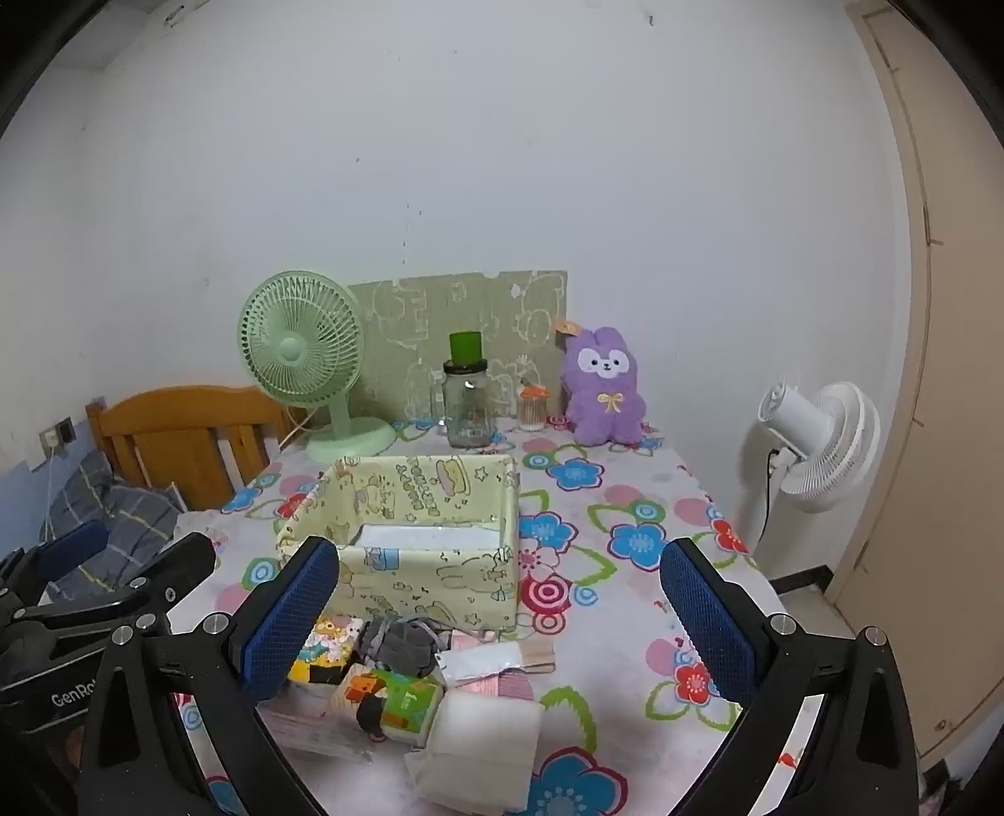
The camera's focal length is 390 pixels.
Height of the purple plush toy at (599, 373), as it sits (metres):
0.155
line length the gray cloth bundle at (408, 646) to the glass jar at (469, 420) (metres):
0.411
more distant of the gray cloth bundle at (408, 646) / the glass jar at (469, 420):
glass jar
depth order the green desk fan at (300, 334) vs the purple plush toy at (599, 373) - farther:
purple plush toy
